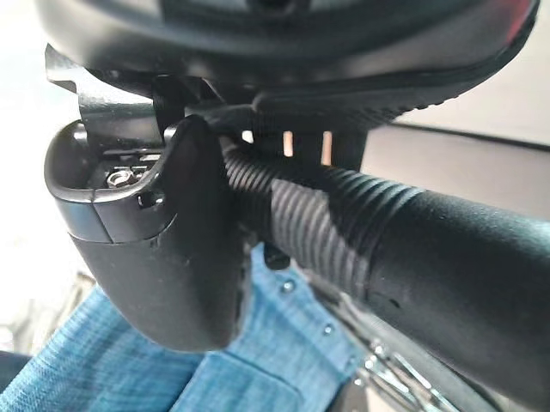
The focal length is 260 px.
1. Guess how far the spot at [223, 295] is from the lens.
From where the picture was taken, the spot at [223, 295] is about 86 millimetres away.
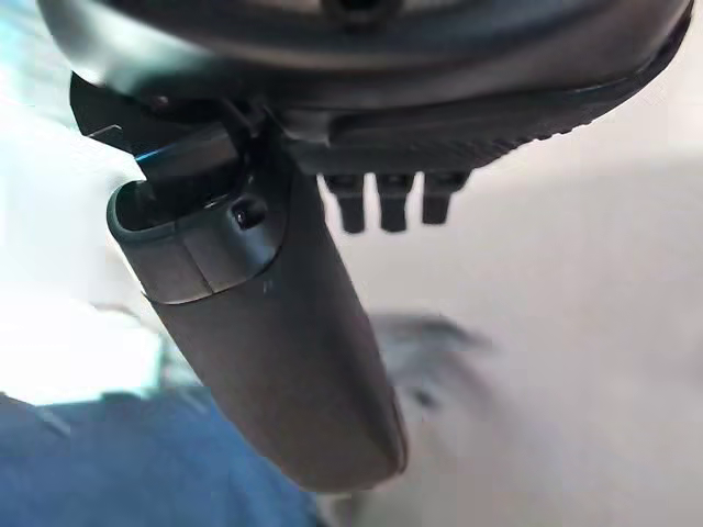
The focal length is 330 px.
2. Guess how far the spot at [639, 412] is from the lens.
From where the picture was taken, the spot at [639, 412] is about 370 millimetres away.
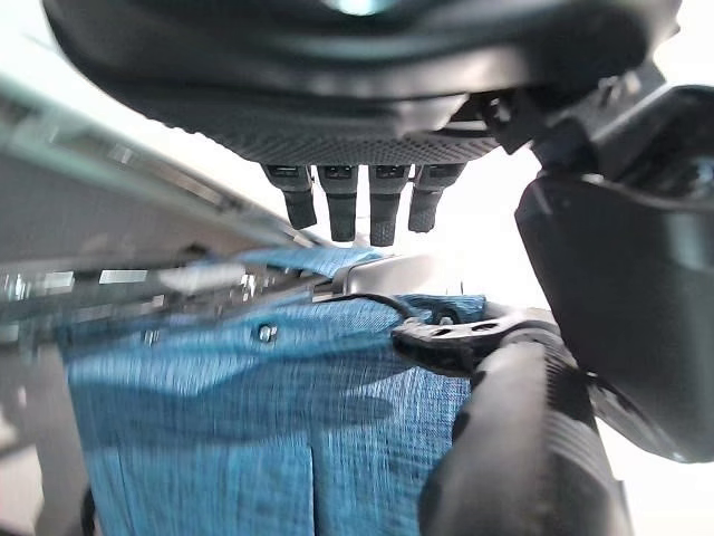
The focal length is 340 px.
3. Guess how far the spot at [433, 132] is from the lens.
From where the picture was taken, the spot at [433, 132] is about 70 millimetres away.
